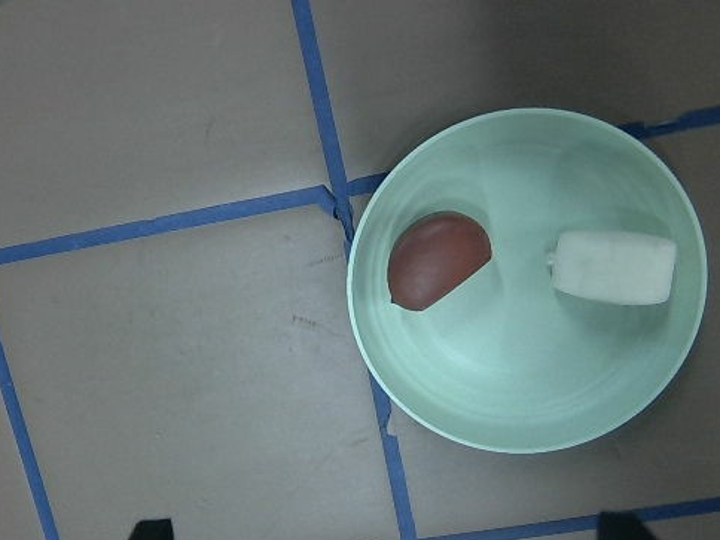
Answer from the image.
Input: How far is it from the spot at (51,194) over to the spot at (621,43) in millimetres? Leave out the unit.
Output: 348
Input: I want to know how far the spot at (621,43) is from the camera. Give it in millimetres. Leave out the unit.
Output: 397
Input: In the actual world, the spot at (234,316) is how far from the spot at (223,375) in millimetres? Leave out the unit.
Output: 40
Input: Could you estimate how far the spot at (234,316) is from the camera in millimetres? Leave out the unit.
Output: 432
